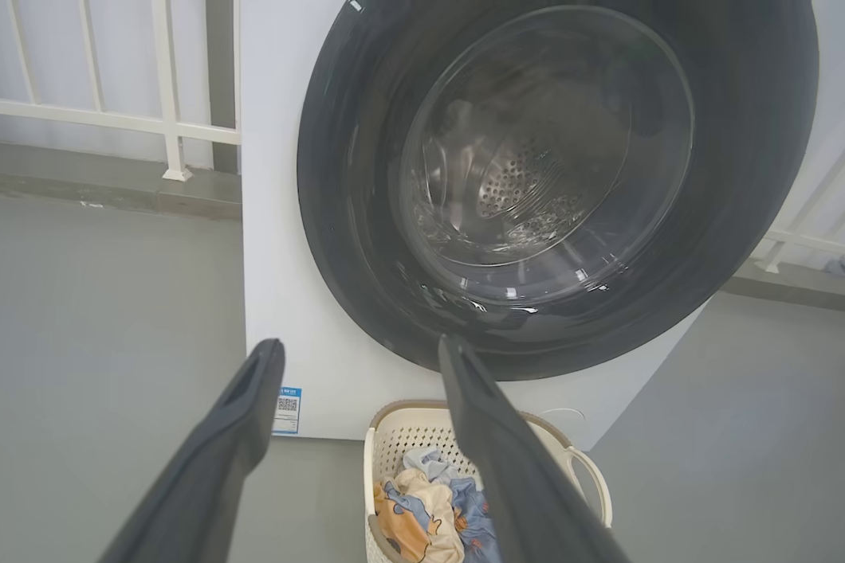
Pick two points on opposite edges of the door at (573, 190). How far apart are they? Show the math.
Actual size ≈ 46.4 cm
Edge pixels: (297, 190), (788, 190)
Size in pixels = 788 − 297 = 491 px
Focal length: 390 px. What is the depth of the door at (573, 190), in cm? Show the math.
Depth = focal length × actual size ÷ size in pixels = 390 × 46.4 ÷ 491 = 36.9 cm
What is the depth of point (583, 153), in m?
0.415
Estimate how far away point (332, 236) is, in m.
0.380
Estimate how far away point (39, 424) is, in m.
0.554
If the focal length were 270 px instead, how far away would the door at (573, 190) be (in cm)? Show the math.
Depth = focal length × actual size ÷ size in pixels = 270 × 46.4 ÷ 491 = 25.5 cm
